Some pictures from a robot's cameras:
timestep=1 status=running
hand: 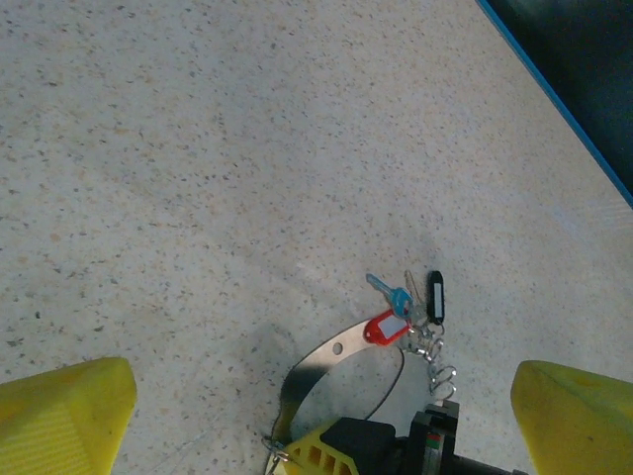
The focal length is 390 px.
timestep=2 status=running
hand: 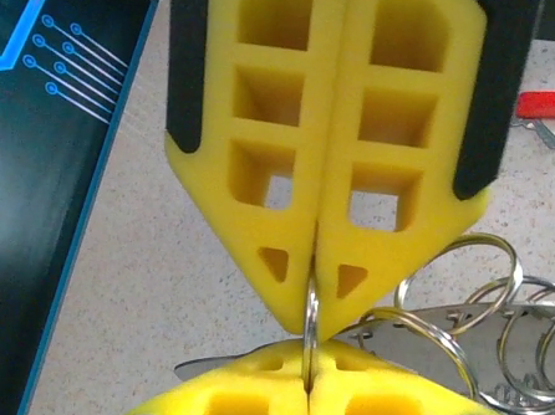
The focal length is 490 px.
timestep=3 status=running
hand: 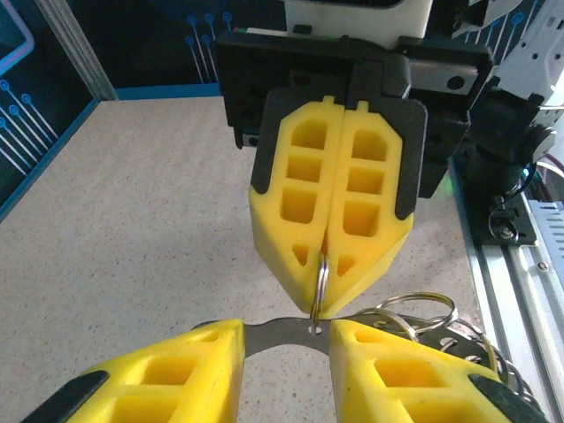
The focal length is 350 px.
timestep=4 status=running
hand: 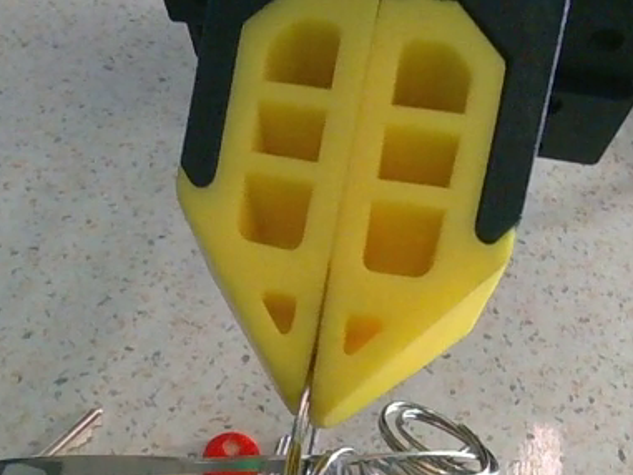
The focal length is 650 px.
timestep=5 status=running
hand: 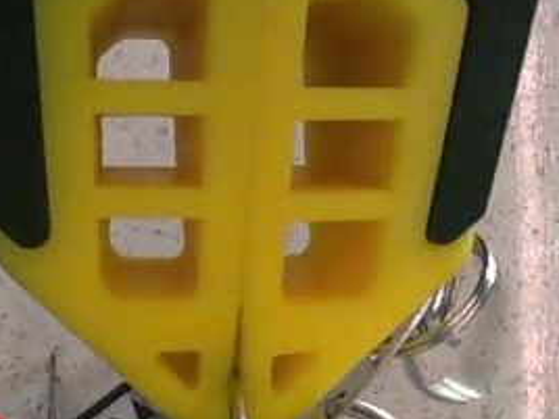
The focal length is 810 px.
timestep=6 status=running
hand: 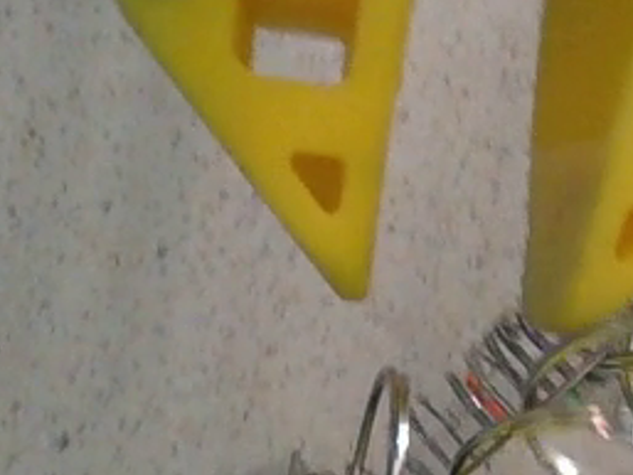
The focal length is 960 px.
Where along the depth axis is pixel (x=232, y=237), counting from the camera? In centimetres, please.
About 33.5cm
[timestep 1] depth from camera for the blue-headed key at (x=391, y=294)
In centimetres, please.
About 31.9cm
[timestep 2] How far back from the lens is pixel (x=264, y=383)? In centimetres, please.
About 7.4cm
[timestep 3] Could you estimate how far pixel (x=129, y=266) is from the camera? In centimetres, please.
About 47.0cm
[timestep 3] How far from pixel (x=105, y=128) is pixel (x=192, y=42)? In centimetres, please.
About 25.3cm
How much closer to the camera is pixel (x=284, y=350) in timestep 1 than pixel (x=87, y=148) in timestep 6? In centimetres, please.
8.6cm
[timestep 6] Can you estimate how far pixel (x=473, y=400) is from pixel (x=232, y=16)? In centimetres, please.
About 24.9cm
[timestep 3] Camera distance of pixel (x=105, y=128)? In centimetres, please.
About 70.4cm
